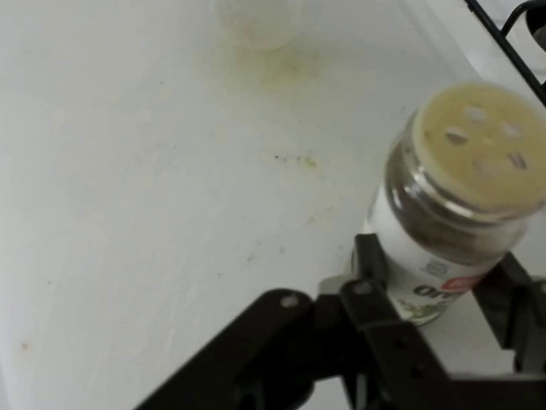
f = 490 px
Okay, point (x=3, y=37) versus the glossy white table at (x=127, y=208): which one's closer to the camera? The glossy white table at (x=127, y=208)
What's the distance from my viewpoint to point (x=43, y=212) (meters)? Approx. 0.21m
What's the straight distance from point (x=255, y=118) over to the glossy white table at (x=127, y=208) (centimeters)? Approx. 8cm
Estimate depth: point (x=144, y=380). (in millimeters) Approx. 185mm
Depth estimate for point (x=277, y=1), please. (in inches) Approx. 10in
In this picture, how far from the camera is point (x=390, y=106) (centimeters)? Approx. 26cm
